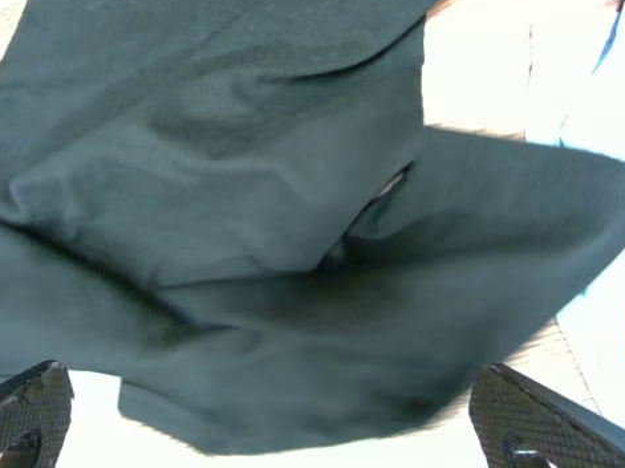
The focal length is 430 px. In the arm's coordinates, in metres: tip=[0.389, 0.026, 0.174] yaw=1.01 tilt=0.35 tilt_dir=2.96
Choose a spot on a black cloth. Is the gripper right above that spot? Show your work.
Black cloth: at (155, 240)
Spot straight below the gripper: (310, 253)
Gap right in the picture ≈ -0.102 m
Gap up in the picture ≈ 0.006 m
Picture right, in the arm's axes = (cos(yaw), sin(yaw)) = (cos(1.01), sin(1.01)) = (0.532, 0.847)
Picture up, in the arm's axes = (-sin(yaw), cos(yaw)) = (-0.847, 0.532)
Move = gap right · picture right + gap up · picture up = -0.102 · (0.532, 0.847) + 0.006 · (-0.847, 0.532) = (-0.059, -0.083) m
New position = tip + move = (0.389, 0.026) + (-0.059, -0.083) = (0.330, -0.057) m
Distance to move = √((-0.059)² + (-0.083)²) = 0.102 m
Lined up (within 0.02 m)? 0.102 ≥ 0.02, so no
